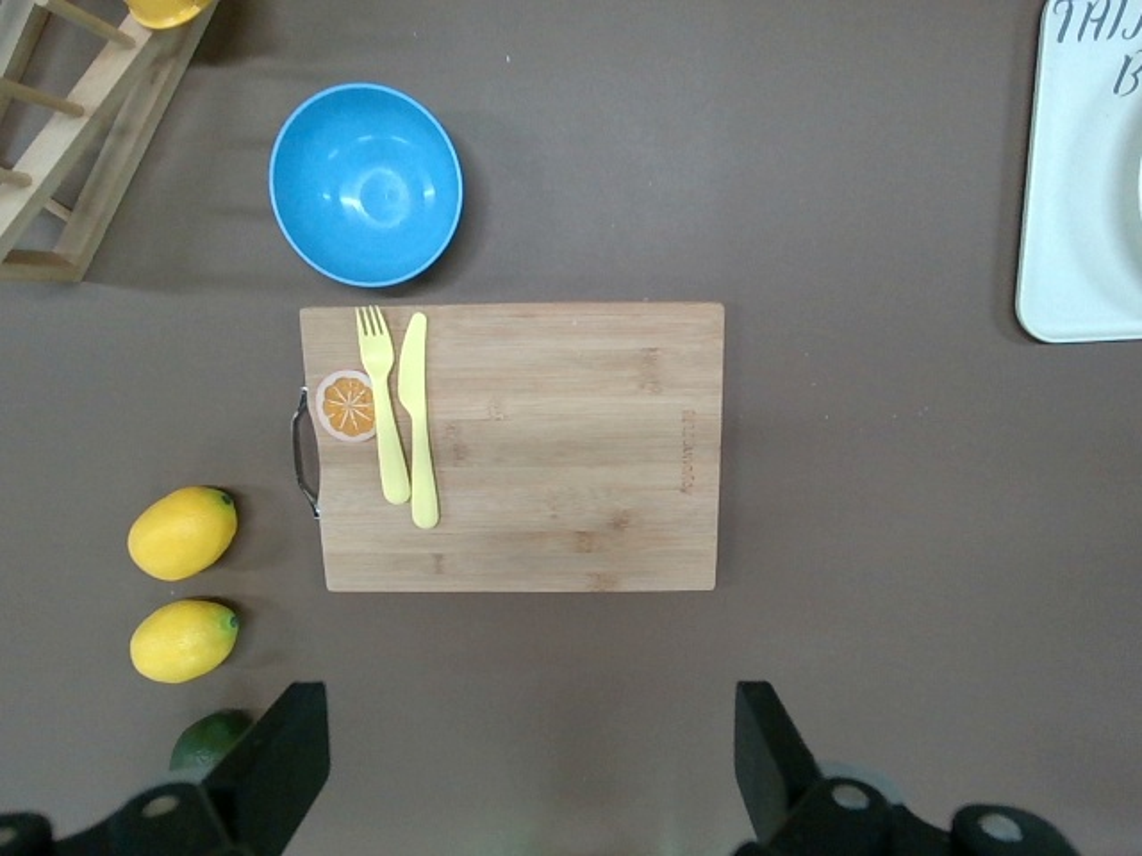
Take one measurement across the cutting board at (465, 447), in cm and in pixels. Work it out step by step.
True size ≈ 32.3 cm
Endpoints: (318, 447), (719, 447)
Size in the image = 719 - 318 = 401 px
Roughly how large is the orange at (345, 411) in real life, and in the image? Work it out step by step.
True size ≈ 5.7 cm
Endpoints: (345, 370), (345, 441)
Size in the image = 441 - 370 = 71 px
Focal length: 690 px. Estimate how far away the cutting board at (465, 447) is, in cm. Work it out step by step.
Depth = focal length * true size / size in the image = 690 * 32.3 / 401 = 55.6 cm
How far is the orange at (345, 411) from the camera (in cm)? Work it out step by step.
Depth = focal length * true size / size in the image = 690 * 5.7 / 71 = 55.4 cm
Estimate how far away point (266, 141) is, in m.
0.521
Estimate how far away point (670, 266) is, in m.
0.537
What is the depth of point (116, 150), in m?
0.509
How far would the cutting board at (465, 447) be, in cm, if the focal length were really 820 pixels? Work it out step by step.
Depth = focal length * true size / size in the image = 820 * 32.3 / 401 = 66.0 cm
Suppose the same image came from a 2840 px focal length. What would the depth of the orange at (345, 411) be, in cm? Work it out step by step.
Depth = focal length * true size / size in the image = 2840 * 5.7 / 71 = 228.0 cm
